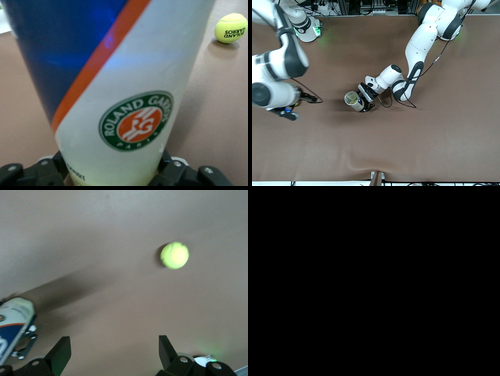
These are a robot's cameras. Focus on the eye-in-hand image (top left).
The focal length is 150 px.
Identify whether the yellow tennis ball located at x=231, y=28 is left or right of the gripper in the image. right
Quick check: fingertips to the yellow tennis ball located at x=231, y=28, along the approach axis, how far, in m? ~0.203 m
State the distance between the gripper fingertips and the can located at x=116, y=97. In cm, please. ~11.7 cm
